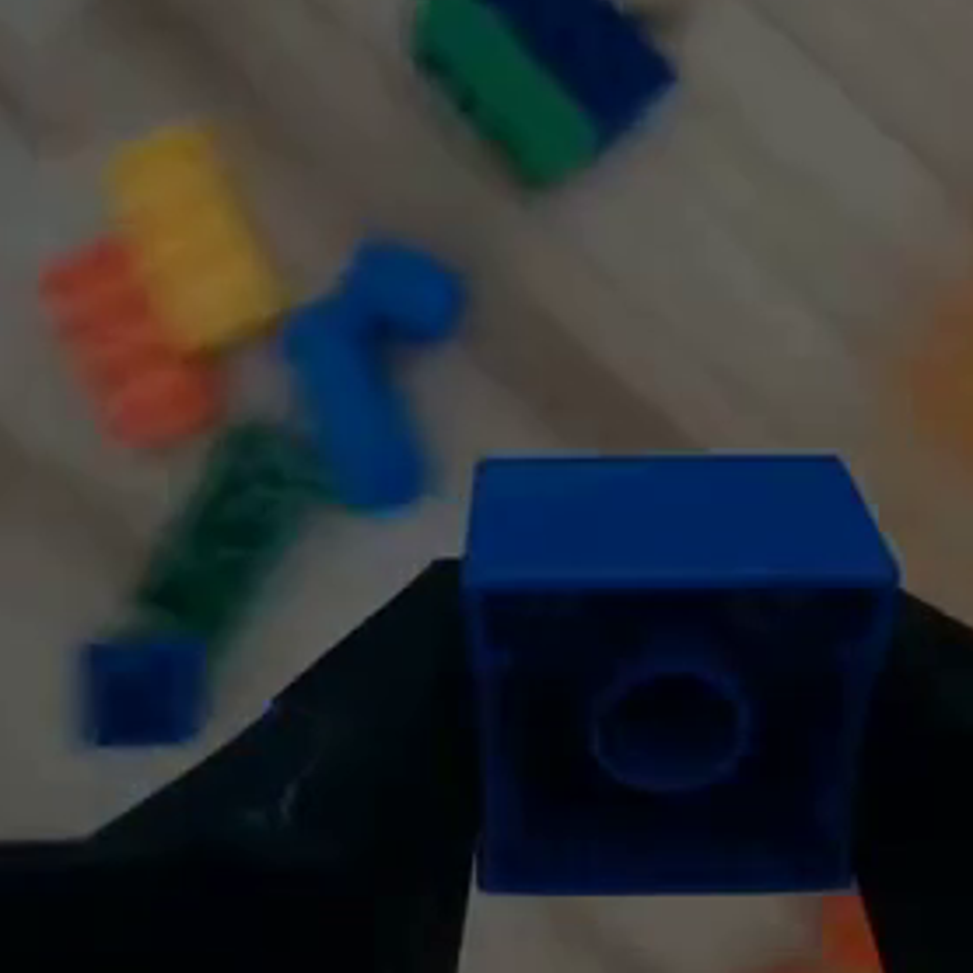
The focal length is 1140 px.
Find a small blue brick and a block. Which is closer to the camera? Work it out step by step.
Small blue brick: at (568, 22), depth ≈ 33.6 cm
Block: at (677, 579), depth ≈ 8.1 cm
Depths: 8.1 < 33.6
Closer: block
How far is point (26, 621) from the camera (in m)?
0.357
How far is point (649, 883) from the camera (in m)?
0.092
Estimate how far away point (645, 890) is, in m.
0.092
